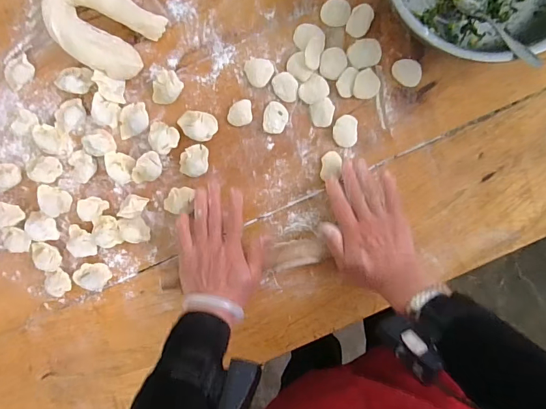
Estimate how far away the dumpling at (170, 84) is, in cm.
51.5
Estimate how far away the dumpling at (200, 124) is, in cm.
51.9
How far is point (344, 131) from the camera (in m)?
0.517
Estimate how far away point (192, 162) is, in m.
0.511
